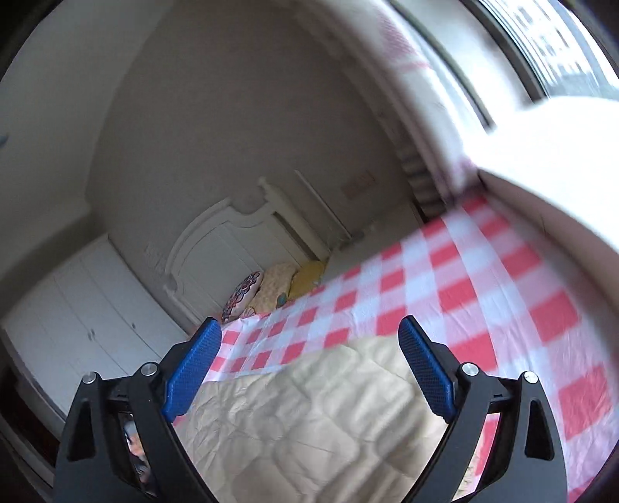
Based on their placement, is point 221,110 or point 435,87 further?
point 221,110

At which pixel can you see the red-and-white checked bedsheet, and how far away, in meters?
[484, 294], 0.257 meters

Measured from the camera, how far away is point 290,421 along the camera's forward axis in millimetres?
299

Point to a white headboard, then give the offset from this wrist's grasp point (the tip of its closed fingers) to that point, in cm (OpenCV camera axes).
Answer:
(236, 240), offset (-47.3, -13.6, 133.6)

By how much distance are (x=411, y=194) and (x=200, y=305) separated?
1841 millimetres

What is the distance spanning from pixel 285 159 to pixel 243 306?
0.800 metres

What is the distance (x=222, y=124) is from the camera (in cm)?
114.7

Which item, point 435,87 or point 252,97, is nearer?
point 435,87

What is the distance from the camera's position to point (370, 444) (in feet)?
0.608

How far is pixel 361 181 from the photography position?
3.707 ft

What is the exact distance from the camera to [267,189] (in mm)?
1228

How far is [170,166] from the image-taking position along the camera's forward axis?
136.1 centimetres

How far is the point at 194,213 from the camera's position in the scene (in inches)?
58.69

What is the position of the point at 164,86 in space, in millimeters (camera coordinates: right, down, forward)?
(-980, -1133, 1068)

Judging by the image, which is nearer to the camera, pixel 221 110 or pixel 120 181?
pixel 221 110

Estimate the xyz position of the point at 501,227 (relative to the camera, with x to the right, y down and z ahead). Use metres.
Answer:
(0.321, -0.048, 0.310)

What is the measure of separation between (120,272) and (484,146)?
2950 millimetres

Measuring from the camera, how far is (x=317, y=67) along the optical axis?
2.903 feet

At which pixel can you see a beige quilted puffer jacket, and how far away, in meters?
(310, 418), 0.280 meters

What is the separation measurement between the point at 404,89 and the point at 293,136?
837 mm
